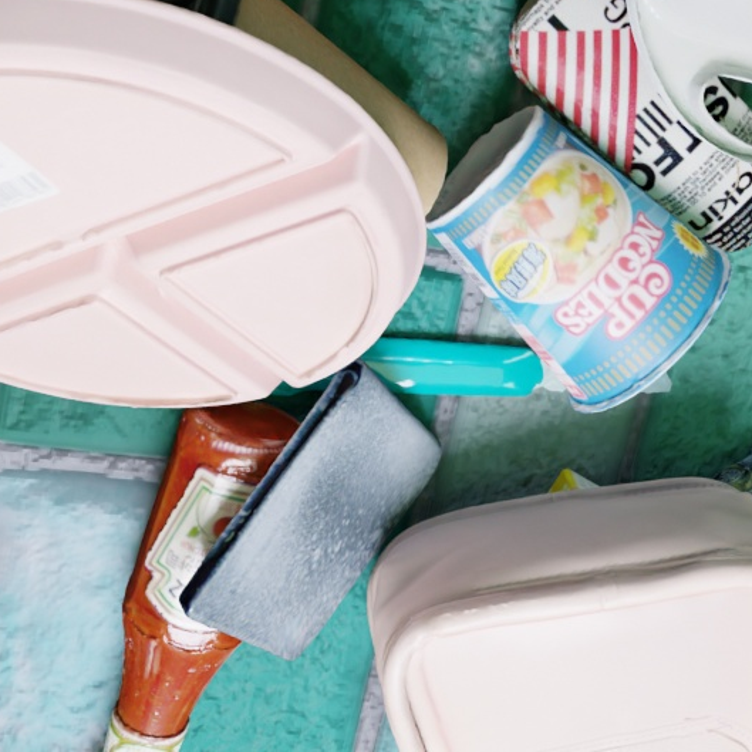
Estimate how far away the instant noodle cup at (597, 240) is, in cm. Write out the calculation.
Opposite edges: (456, 164), (683, 357)
True span: about 13.0 cm
Apparent span = sqrt((683 - 456)^2 + (357 - 164)^2) = 298 px
Focal length: about 1300 px
Depth = focal length * true span / apparent span = 1300 * 13.0 / 298 = 56.7 cm
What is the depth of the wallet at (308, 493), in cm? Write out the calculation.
Opposite edges: (398, 398), (228, 636)
True span: about 12.6 cm
Apparent span = sqrt((398 - 228)^2 + (636 - 398)^2) = 292 px
Depth = focal length * true span / apparent span = 1300 * 12.6 / 292 = 56.1 cm
